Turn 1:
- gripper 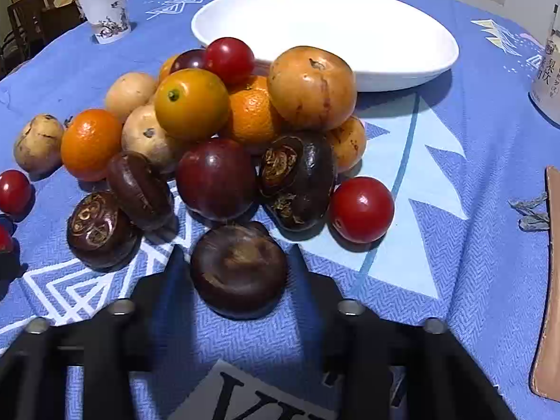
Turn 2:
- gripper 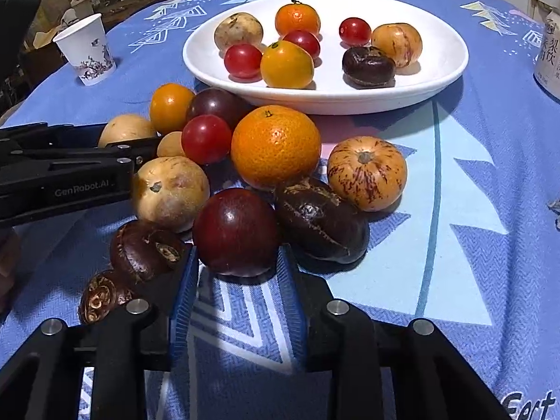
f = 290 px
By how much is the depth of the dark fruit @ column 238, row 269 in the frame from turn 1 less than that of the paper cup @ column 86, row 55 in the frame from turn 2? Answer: 208 mm.
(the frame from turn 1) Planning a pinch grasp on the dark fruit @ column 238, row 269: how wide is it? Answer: 39 mm.
